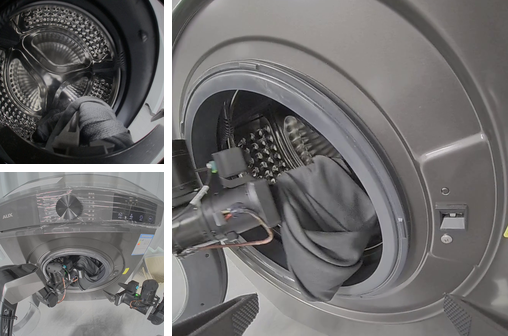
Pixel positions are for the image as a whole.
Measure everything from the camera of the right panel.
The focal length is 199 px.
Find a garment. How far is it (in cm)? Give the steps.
Pixel: (324, 227)
Edges: (295, 168), (351, 276)
Size in the image = sqrt((351 - 295)^2 + (276 - 168)^2) = 122 px
Physical size: about 13.6 cm
Depth = focal length * physical size / size in the image = 199 * 13.6 / 122 = 22.2 cm
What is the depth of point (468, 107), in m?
0.08
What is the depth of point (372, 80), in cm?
10.0
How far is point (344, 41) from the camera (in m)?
0.09
